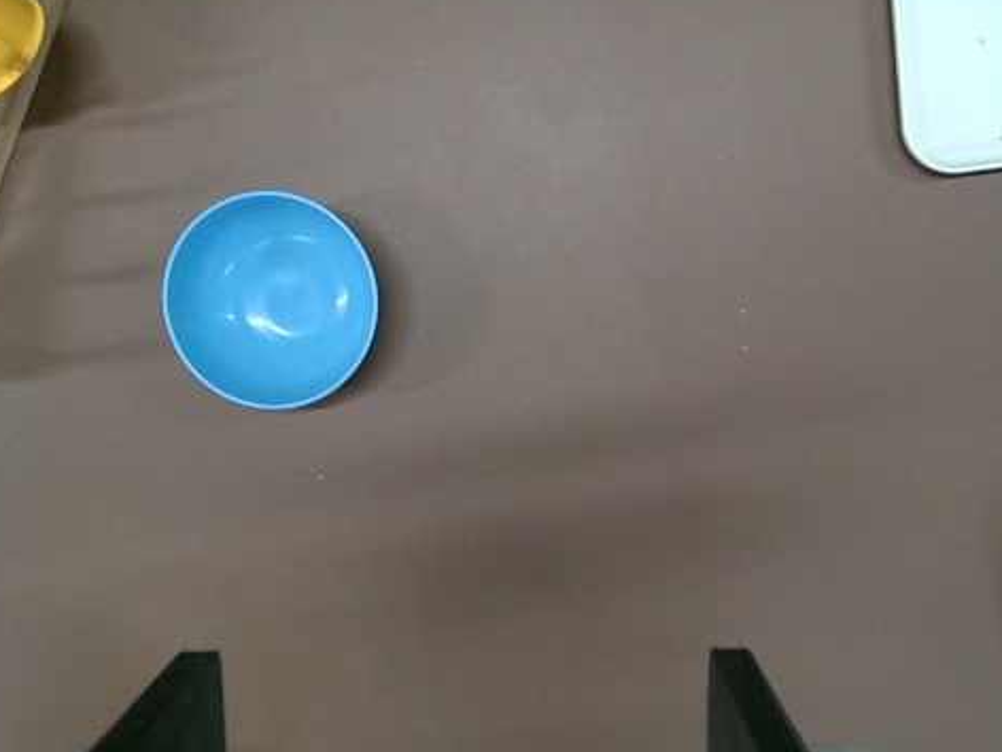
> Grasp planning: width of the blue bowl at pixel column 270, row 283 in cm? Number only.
13.2
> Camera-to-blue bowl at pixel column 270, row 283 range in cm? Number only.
54.7
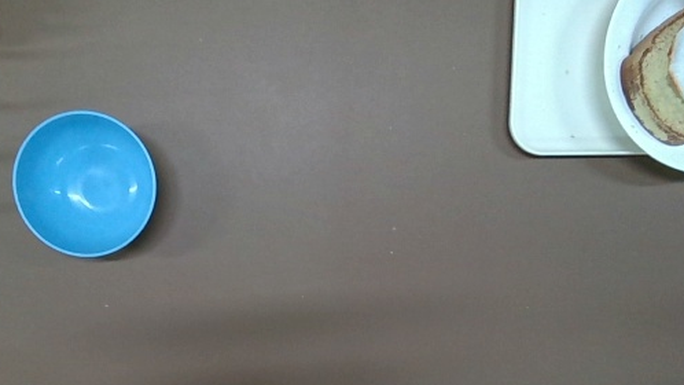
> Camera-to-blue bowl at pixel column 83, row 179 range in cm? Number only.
53.4
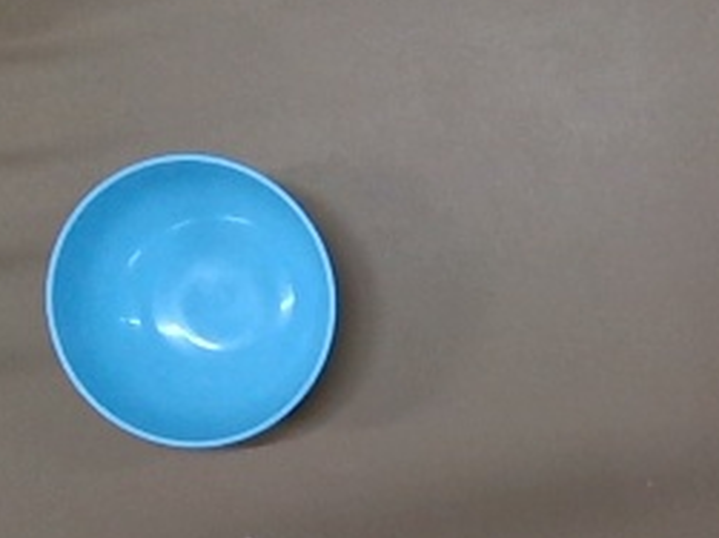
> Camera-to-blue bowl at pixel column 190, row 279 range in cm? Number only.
55.0
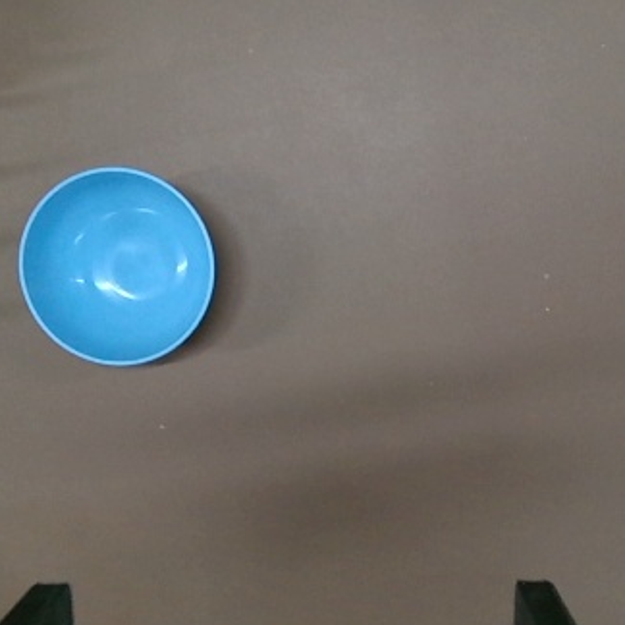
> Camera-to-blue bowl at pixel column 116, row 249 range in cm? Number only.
54.7
